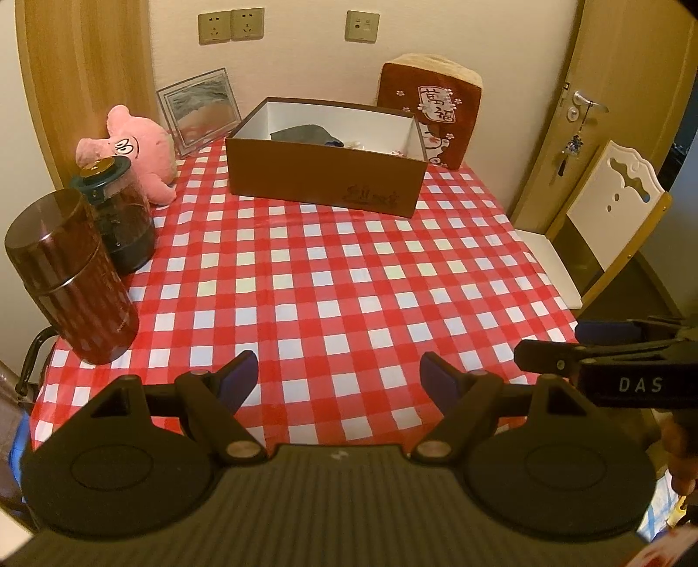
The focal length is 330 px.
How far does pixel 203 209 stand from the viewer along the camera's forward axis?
538 mm

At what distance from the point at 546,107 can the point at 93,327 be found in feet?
4.45

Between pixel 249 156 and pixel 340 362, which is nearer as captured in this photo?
pixel 340 362

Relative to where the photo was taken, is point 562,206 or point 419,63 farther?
point 562,206

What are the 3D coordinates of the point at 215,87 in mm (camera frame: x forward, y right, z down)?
(670, -306, -471)

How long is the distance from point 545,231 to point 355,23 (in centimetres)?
108.5

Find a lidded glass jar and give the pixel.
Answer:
[120, 214]

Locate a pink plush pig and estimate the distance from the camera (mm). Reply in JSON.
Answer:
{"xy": [138, 150], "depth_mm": 458}

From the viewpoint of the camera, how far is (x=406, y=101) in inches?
25.16

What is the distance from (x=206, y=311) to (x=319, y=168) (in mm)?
290

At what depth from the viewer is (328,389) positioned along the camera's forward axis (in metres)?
0.34

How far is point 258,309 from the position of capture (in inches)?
16.16

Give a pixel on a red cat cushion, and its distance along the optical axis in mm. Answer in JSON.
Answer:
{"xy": [429, 114], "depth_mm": 640}

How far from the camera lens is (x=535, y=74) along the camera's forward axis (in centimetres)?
77.8

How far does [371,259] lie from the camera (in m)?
0.49

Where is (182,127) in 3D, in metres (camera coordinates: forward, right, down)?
(0.627, -0.357, -0.344)

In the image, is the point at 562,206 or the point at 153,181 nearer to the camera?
the point at 153,181

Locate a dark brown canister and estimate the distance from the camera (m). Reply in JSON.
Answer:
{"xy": [73, 278], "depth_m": 0.243}

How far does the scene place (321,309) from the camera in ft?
1.38

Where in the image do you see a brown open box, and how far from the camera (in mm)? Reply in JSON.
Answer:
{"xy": [324, 174], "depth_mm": 523}

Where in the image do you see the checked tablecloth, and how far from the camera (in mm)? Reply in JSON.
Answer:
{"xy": [349, 278], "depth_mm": 460}

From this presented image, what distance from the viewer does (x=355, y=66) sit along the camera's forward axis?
2.464ft

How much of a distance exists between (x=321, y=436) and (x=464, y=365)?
0.639 ft
